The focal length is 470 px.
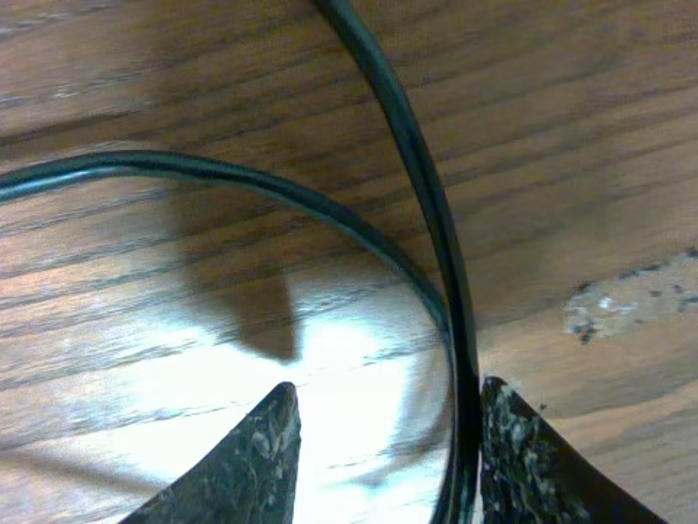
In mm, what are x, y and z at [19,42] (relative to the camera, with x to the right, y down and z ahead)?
(-58, -39, 87)

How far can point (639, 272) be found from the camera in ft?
0.356

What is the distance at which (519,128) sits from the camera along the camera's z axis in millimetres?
96

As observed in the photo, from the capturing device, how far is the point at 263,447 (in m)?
0.071

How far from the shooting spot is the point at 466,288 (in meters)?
0.104

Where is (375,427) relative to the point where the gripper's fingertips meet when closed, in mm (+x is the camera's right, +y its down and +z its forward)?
(1, 7, 22)

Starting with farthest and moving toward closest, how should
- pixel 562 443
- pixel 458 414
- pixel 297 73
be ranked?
pixel 458 414 → pixel 297 73 → pixel 562 443

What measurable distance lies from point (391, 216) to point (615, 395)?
0.255 feet

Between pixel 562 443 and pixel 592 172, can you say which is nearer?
pixel 562 443

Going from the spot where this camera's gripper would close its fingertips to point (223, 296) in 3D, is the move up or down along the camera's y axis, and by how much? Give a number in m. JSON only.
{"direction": "up", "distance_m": 0.027}

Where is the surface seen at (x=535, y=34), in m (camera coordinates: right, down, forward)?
(0.037, -0.045, 0.091)

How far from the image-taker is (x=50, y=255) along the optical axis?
9.9cm

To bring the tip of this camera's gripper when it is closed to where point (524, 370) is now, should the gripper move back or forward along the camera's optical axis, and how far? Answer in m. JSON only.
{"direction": "forward", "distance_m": 0.020}

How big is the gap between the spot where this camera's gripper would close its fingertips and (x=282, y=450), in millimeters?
24

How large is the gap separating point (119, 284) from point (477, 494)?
0.102 meters

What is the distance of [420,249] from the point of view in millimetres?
103

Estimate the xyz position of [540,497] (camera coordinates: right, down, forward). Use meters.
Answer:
(0.024, 0.030, 0.058)

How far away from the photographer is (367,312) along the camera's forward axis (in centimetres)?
10.7

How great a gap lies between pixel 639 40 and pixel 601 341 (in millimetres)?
69

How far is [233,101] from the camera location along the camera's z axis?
92mm

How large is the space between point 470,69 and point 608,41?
1.15 inches

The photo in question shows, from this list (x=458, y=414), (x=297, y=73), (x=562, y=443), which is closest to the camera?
(x=562, y=443)

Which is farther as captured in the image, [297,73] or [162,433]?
[162,433]

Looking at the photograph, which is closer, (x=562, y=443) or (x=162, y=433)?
(x=562, y=443)

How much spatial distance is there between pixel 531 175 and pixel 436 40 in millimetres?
34

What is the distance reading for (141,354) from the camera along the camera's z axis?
0.107m
